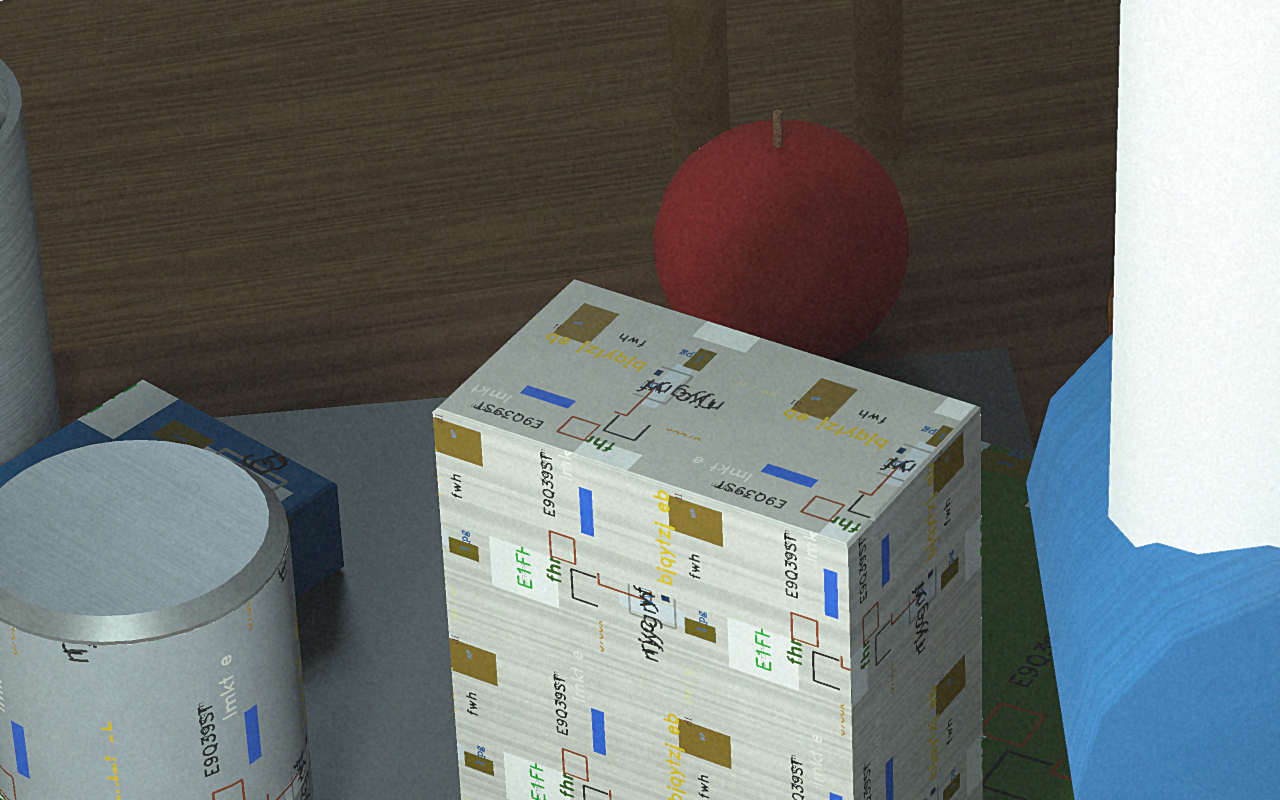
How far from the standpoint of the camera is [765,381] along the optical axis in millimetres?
1215

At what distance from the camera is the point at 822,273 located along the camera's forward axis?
1.466 m

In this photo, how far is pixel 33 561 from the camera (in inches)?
49.76

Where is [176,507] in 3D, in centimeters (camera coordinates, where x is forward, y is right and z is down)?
(127.8, -10.4, 2.4)

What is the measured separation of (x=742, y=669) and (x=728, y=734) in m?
0.020

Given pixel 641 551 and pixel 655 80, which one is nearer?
pixel 641 551

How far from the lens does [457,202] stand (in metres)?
3.107

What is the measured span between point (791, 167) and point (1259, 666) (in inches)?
18.21

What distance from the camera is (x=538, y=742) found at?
1.249 meters

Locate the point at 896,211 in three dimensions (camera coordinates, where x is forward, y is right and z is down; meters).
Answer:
(1.484, 0.067, -0.049)

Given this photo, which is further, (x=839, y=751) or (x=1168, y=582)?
(x=839, y=751)

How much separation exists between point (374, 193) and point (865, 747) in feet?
6.345

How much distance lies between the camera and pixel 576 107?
318.1 cm

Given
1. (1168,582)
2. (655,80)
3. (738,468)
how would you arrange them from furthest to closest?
1. (655,80)
2. (738,468)
3. (1168,582)

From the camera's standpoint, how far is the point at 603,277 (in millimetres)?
1545

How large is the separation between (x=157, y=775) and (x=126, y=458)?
0.076 metres

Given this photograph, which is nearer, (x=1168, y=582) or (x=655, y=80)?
(x=1168, y=582)

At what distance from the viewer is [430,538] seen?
1449 mm

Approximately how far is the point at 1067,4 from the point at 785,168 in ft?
5.901

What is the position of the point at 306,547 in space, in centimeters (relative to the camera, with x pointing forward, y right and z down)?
(142.5, -8.4, 3.7)

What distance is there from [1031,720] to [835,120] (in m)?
1.814

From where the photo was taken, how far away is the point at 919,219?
121.11 inches

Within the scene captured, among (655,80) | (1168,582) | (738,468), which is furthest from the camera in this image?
(655,80)
